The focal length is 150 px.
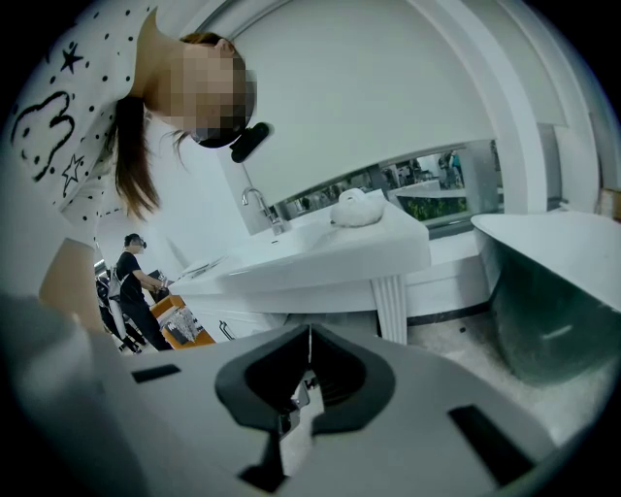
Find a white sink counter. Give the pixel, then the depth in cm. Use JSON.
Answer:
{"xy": [320, 255], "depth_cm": 18.5}

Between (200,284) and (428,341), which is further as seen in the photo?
(428,341)

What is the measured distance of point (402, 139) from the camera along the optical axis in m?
0.560

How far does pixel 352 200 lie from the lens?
362 mm

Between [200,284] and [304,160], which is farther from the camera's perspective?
[304,160]

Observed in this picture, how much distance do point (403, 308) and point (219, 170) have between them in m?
1.094

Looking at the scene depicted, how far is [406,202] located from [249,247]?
1.475 m

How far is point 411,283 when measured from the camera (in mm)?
663

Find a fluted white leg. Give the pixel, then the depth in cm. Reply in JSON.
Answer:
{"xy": [388, 308], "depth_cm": 22.2}

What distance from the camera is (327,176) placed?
2.513ft

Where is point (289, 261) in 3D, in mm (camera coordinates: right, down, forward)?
(-32, 19, 209)

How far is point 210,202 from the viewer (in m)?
0.898

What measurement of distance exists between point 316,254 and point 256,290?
0.501 feet

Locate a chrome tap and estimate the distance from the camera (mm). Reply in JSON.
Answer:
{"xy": [276, 225], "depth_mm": 710}

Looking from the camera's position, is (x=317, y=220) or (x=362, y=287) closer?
(x=362, y=287)

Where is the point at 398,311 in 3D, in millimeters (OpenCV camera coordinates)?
(148, 107, 219)

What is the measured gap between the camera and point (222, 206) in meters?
0.870

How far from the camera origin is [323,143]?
2.273ft

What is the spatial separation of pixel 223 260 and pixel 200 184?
0.634 m

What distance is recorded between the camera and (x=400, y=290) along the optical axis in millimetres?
204
